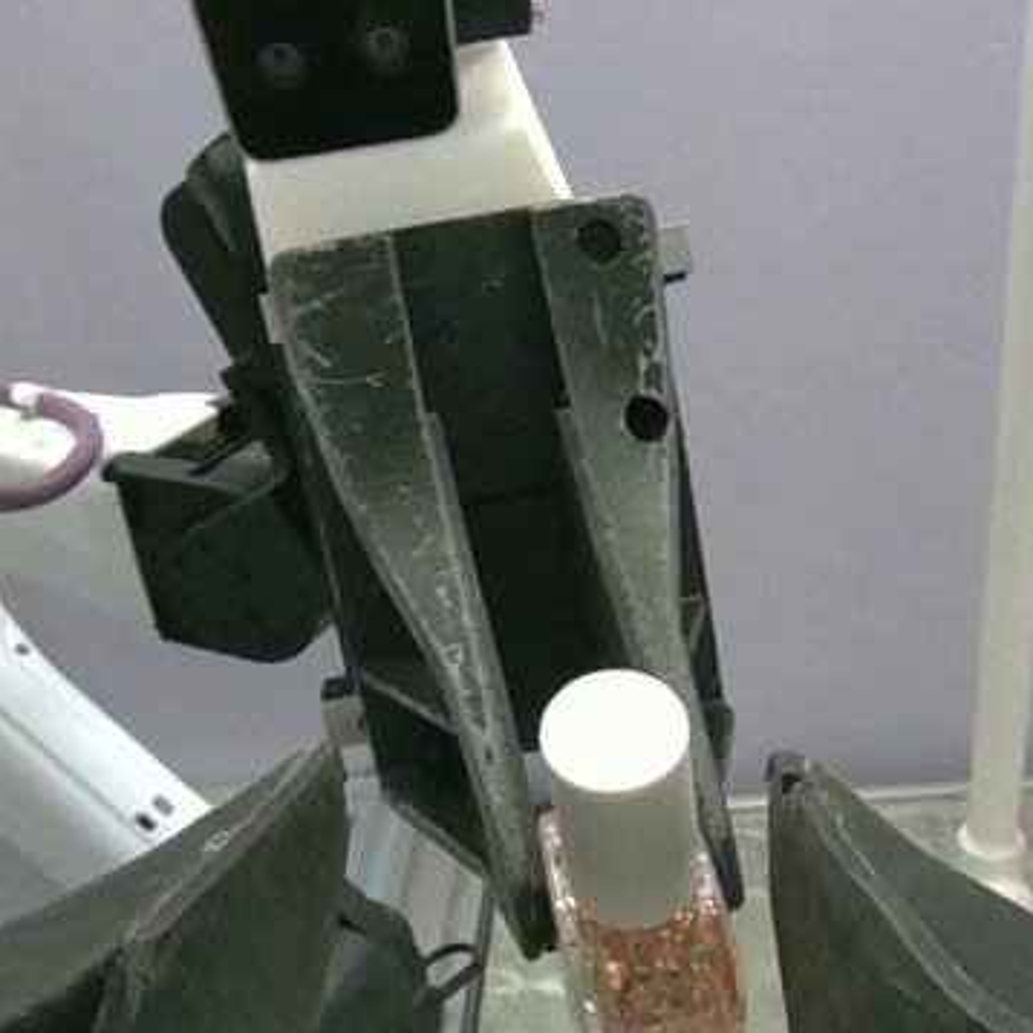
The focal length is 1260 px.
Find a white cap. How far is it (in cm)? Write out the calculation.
Pixel: (613, 722)
Edge pixels: (555, 803), (691, 795)
Apparent size = sqrt((691 - 555)^2 + (803 - 795)^2) = 136 px
True size ≈ 1.4 cm
Distance from the camera = focal length * true size / apparent size = 1260 * 1.4 / 136 = 13.0 cm
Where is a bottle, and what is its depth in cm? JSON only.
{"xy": [647, 936], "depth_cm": 14.5}
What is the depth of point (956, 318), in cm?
66.1
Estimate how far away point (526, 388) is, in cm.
22.5
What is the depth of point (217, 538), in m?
0.34
